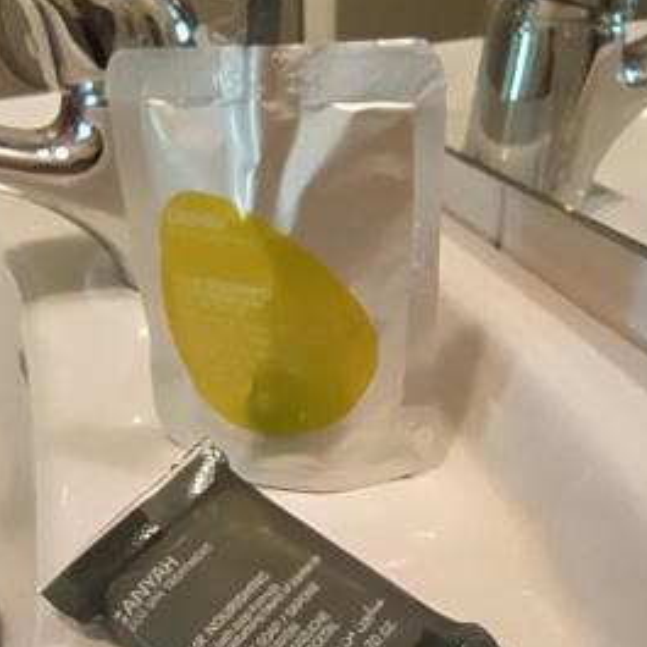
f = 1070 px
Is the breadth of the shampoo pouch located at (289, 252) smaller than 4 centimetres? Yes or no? no
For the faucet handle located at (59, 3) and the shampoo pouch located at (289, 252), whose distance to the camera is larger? the faucet handle
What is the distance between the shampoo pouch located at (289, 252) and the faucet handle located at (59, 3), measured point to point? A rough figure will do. 0.12 metres
